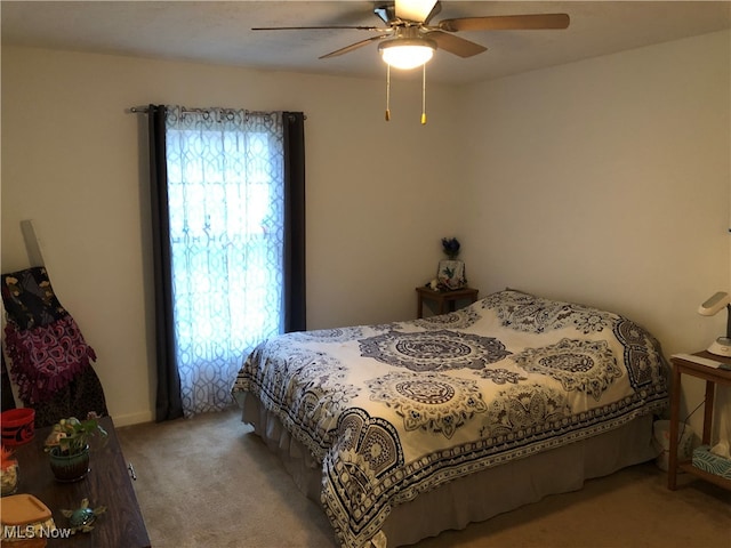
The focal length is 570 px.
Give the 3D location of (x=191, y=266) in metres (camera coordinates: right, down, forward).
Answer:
(-1.17, -0.05, 3.83)

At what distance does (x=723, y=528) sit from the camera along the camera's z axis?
271 centimetres

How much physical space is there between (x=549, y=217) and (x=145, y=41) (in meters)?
2.83

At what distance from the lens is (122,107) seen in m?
3.56

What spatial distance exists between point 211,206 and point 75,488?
2102mm

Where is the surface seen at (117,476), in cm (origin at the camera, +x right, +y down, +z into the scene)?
(-99, 81, 227)

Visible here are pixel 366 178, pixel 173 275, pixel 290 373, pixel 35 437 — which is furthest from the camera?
pixel 366 178

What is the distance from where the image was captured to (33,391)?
3.21 metres

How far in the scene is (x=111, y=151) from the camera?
3.57m

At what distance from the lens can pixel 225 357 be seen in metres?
4.06

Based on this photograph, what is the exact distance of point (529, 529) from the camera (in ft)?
8.84

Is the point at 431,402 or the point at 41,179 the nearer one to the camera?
the point at 431,402

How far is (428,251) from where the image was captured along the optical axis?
486 cm

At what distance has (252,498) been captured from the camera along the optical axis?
2.95 metres

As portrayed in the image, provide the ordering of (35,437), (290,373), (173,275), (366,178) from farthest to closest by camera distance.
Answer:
(366,178) → (173,275) → (290,373) → (35,437)

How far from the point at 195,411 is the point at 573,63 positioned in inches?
137

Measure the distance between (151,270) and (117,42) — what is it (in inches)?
54.9

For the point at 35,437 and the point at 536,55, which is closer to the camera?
the point at 35,437

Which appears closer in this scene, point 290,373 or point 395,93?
point 290,373

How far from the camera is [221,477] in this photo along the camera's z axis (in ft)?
10.3

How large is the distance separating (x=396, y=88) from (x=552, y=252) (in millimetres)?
1741

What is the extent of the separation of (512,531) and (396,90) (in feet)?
10.6

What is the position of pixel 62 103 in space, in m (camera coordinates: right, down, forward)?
(-1.81, -1.02, 3.39)
